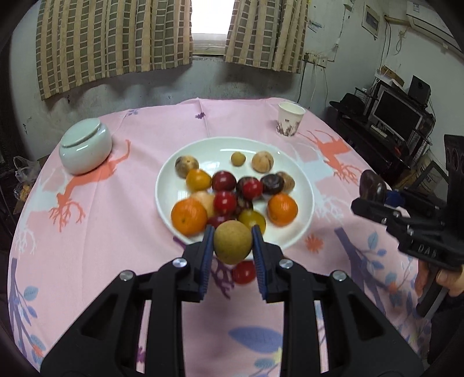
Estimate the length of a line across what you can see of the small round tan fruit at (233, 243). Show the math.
Real size ≈ 3.0 cm
Endpoints: (233, 219), (233, 265)
Size in pixels = 265 - 219 = 46 px
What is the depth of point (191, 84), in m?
0.875
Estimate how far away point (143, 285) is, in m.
0.064
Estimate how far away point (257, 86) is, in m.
0.995
